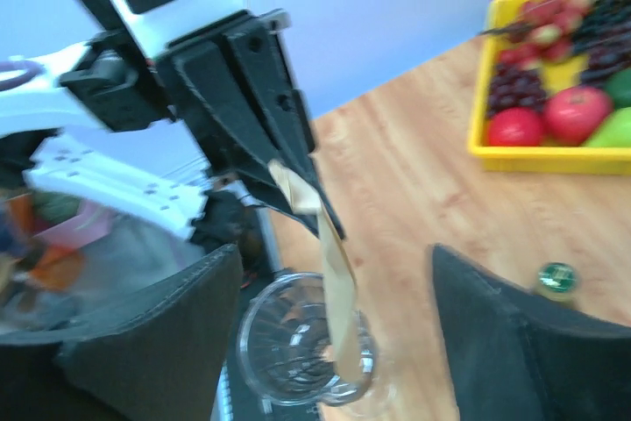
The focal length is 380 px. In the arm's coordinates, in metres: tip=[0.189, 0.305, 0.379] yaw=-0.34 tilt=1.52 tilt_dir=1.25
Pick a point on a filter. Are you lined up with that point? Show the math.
Filter: pixel (336, 290)
Going straight down, the gripper lands at: (430, 405)
Offset right in the image ~ 0.003 m
Offset up in the image ~ -0.013 m, after correcting for the viewing angle (in raw pixels, the point is above the landing spot)
Image right, in the arm's axes = (cos(yaw), sin(yaw)) = (cos(-0.34), sin(-0.34)) = (0.943, -0.333)
Image up, in the arm's axes = (-sin(yaw), cos(yaw)) = (0.333, 0.943)
Move = offset right * image right + offset up * image up = 0.003 * (0.943, -0.333) + (-0.013) * (0.333, 0.943) = (-0.002, -0.013) m
Target = tip + move = (0.189, 0.305) + (-0.002, -0.013) = (0.187, 0.292) m
Distance to move = sqrt((-0.002)**2 + (-0.013)**2) = 0.013 m
Lined up (within 0.02 m)? 0.013 < 0.02, so yes
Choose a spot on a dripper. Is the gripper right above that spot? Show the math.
Dripper: pixel (301, 352)
Going straight down, the gripper lands at: (430, 405)
Offset right in the image ~ -0.091 m
Offset up in the image ~ 0.023 m
Image right, in the arm's axes = (cos(yaw), sin(yaw)) = (cos(-0.34), sin(-0.34)) = (0.943, -0.333)
Image up, in the arm's axes = (-sin(yaw), cos(yaw)) = (0.333, 0.943)
Move = offset right * image right + offset up * image up = -0.091 * (0.943, -0.333) + 0.023 * (0.333, 0.943) = (-0.078, 0.052) m
Target = tip + move = (0.189, 0.305) + (-0.078, 0.052) = (0.111, 0.357) m
Distance to move = sqrt((-0.078)**2 + 0.052**2) = 0.094 m
Lined up (within 0.02 m)? 0.094 >= 0.02, so no
